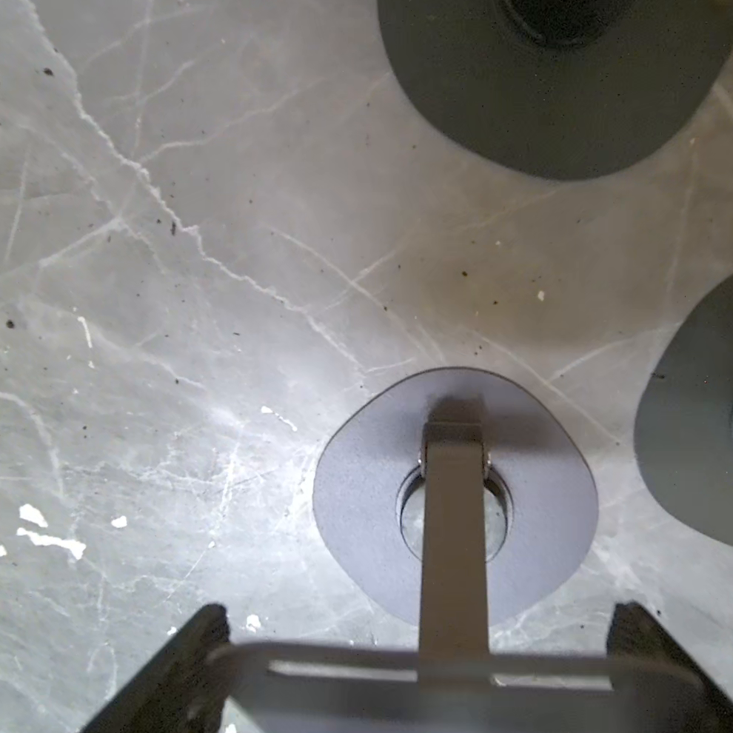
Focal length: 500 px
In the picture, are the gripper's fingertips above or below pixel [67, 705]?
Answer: Above
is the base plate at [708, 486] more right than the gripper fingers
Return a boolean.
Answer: True
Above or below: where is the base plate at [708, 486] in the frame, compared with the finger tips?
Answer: Above
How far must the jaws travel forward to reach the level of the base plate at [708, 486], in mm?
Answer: 54
